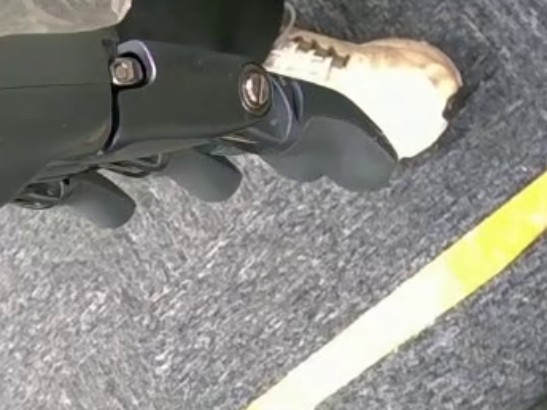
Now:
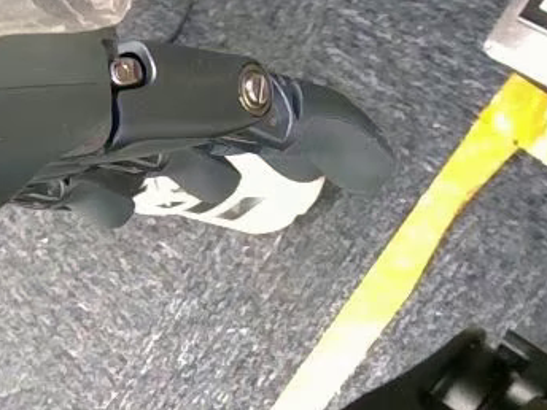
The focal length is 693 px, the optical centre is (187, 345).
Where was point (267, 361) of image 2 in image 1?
[331, 299]
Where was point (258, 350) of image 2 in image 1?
[325, 285]
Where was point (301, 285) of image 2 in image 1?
[387, 230]
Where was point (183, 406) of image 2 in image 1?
[233, 321]
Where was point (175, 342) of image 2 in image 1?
[240, 255]
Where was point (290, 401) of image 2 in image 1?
[343, 347]
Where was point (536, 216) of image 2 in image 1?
out of view
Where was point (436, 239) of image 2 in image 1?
out of view
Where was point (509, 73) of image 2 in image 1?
out of view
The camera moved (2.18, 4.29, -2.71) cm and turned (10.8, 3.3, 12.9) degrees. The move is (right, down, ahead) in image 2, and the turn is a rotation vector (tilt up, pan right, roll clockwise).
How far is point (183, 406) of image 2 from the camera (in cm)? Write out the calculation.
In image 1: (233, 321)
Lens distortion: small
Without the rotation = (233, 321) rotated by (-10.8, -3.3, -12.9) degrees = (202, 446)
Parallax in y = 446 - 406 = 40 px
Pixels from centre = 446 - 345 = 101 px
Depth = (focal length * move down - pixels from centre * move ahead) / parallax = (693 * 4.29 - 101 * (-2.71)) / 40 = (2972.97 - (-273.71)) / 40 = 3246.68 / 40 = 81.2 cm
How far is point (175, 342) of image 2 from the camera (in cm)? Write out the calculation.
In image 1: (240, 255)
Lens distortion: small
Without the rotation = (240, 255) rotated by (-10.8, -3.3, -12.9) degrees = (193, 380)
Parallax in y = 380 - 342 = 38 px
Pixels from centre = 380 - 345 = 35 px
Depth = (focal length * move down - pixels from centre * move ahead) / parallax = (693 * 4.29 - 35 * (-2.71)) / 38 = (2972.97 - (-94.85)) / 38 = 3067.82 / 38 = 80.7 cm
